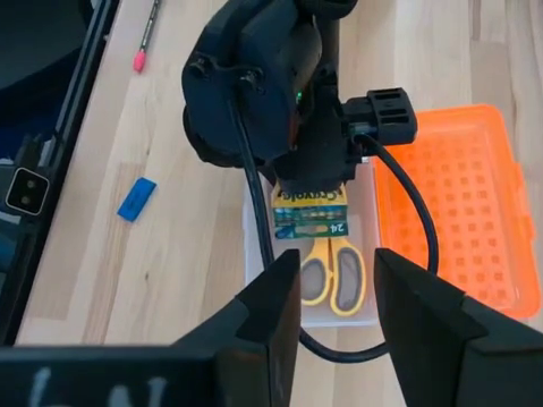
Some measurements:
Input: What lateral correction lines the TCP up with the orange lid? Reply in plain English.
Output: My estimate is 6.3 inches right.
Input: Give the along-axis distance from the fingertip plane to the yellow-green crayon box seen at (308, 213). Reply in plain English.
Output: That'd be 9.2 inches.
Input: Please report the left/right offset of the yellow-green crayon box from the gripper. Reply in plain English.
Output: It's 0.2 inches left.
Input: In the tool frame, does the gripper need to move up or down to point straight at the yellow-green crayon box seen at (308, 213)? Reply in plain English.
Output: Go down.
